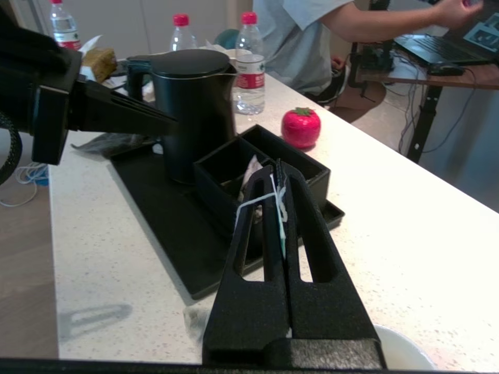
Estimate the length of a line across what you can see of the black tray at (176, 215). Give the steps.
Actual size ≈ 8.8 cm
Endpoints: (152, 230), (202, 200)
Apparent size = sqrt((202 - 152)^2 + (230 - 200)^2) = 58 px
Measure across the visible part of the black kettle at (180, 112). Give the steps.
Actual size ≈ 20.7 cm
Endpoints: (179, 181), (181, 51)
Apparent size = sqrt((181 - 179)^2 + (181 - 51)^2) = 130 px
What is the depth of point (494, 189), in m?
1.486
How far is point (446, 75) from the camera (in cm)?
108.1
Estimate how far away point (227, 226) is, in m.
0.473
